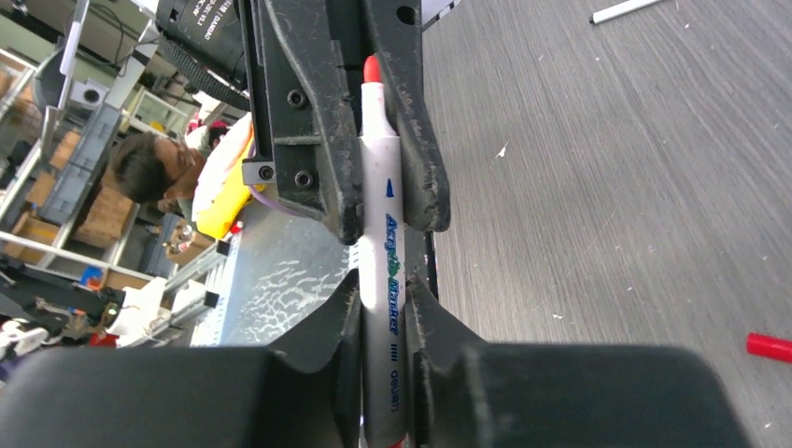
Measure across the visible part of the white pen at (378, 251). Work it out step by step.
True span ≈ 1.2 cm
Edge pixels: (358, 252), (403, 251)
Span in the image = sqrt((403 - 358)^2 + (252 - 251)^2) = 45 px
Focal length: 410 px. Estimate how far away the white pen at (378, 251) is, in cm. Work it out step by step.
Distance from the camera = focal length * true span / span in the image = 410 * 1.2 / 45 = 10.9 cm
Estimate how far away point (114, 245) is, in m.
3.489
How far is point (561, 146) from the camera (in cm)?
38.7
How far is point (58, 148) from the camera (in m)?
3.252
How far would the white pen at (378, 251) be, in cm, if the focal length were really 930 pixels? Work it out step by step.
Distance from the camera = focal length * true span / span in the image = 930 * 1.2 / 45 = 24.8 cm
